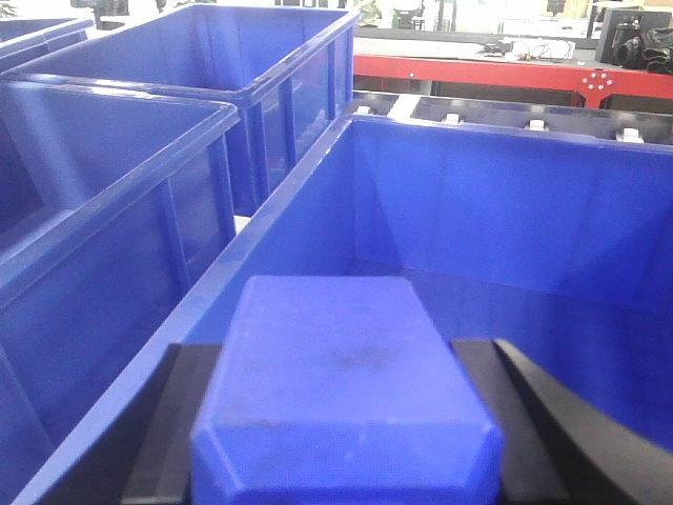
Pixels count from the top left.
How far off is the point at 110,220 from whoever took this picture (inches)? 15.4in
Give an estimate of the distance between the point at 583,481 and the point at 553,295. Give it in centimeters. 50.4cm
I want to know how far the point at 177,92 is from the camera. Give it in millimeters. 575mm
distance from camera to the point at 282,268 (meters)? 0.391m
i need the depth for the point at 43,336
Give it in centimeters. 35.1cm
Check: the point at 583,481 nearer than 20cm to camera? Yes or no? yes
